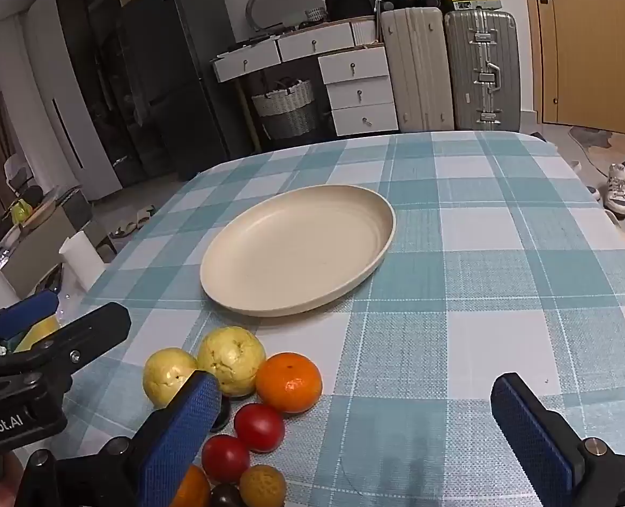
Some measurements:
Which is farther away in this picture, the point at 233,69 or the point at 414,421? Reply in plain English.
The point at 233,69 is farther.
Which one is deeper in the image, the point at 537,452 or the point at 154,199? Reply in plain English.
Farther: the point at 154,199
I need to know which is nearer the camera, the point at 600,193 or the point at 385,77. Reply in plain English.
The point at 600,193, by the look of it.
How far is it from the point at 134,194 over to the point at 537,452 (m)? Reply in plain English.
That's roughly 3.15 metres.
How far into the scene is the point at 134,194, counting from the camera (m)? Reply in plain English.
Depth: 2.66 metres.
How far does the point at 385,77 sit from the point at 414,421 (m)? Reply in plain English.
My estimate is 1.79 metres.
